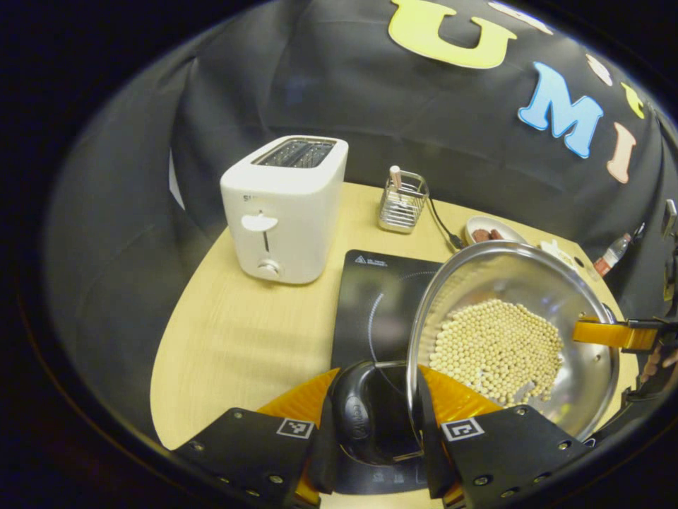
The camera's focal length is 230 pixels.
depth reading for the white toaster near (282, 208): 0.22 m
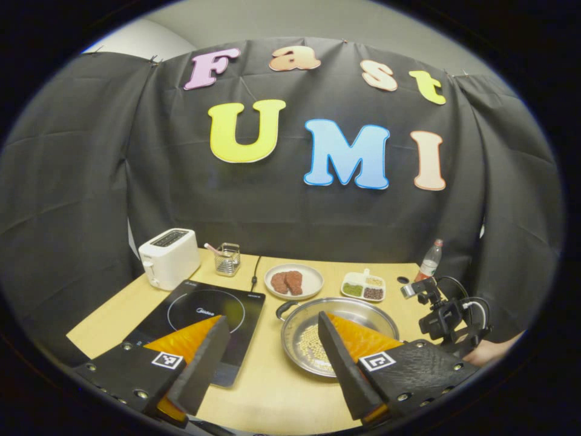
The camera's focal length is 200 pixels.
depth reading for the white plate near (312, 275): 0.70 m
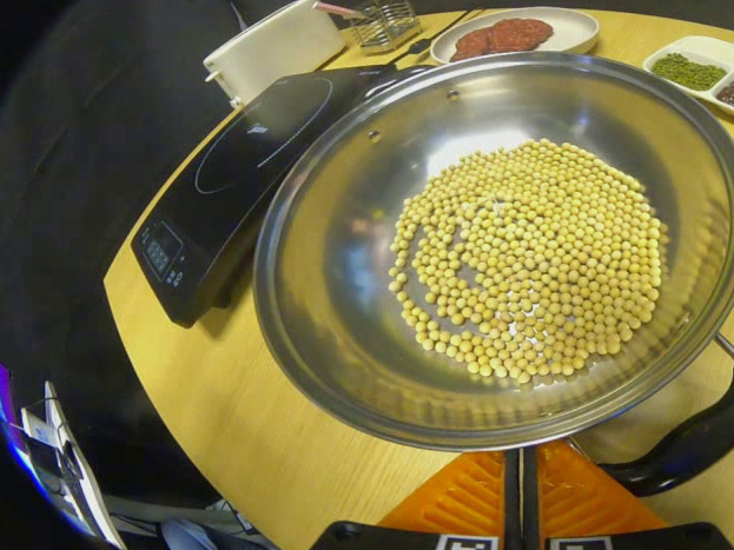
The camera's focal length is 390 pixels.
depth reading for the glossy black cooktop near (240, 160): 0.39 m
